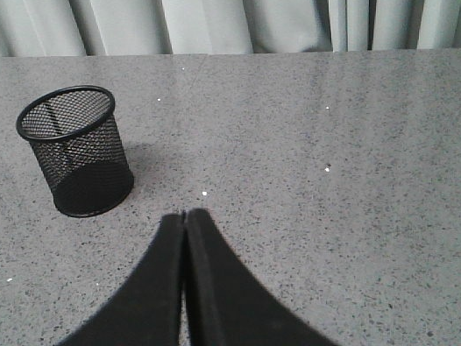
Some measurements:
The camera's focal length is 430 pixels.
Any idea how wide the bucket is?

That'd be about 75 millimeters.

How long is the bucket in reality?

I make the bucket about 126 millimeters.

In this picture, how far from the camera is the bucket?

It's roughly 362 millimeters from the lens.

